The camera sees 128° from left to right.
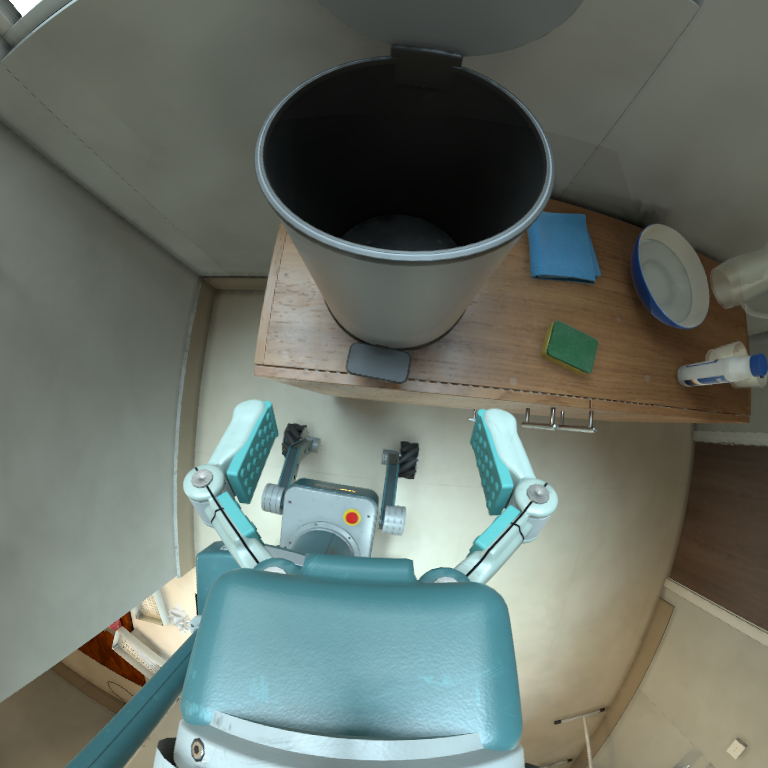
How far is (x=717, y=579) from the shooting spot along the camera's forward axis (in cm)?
90.0

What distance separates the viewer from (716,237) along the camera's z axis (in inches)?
19.58

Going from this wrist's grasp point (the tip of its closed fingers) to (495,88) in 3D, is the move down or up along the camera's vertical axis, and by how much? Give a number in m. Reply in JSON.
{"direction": "up", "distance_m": 0.291}

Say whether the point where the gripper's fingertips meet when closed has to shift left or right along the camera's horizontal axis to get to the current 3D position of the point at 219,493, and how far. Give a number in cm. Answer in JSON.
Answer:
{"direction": "left", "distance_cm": 4.1}

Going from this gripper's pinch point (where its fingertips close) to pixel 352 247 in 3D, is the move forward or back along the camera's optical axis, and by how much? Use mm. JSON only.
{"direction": "forward", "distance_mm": 92}

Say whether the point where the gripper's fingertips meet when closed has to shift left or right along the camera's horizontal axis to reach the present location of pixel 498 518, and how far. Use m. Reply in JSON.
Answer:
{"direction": "right", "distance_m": 0.032}

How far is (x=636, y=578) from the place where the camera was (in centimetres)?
126.1

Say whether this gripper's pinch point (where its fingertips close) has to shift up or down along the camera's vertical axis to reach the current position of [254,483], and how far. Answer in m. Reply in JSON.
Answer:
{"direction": "down", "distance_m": 0.018}

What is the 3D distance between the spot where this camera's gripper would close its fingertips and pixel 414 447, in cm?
115.2

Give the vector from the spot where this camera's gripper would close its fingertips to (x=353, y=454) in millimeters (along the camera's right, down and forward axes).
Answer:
(-117, 265, 1214)

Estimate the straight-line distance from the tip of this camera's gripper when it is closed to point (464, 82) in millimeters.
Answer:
347

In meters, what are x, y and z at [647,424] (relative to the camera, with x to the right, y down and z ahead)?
(1.281, 0.197, 1.327)

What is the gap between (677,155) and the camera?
13.54 inches

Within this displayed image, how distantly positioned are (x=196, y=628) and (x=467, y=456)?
1116 millimetres

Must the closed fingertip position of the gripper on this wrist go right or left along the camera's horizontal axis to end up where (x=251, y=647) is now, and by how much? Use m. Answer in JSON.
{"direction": "left", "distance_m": 0.018}

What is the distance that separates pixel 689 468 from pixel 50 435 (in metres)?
2.614

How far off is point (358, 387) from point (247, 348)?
0.959m

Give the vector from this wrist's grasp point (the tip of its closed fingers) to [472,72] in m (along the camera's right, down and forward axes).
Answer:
(0.089, -0.312, 0.108)

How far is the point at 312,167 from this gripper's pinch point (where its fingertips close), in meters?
0.351

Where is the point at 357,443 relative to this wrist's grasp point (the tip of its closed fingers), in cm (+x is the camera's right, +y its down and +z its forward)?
(-10.1, 22.1, 121.8)
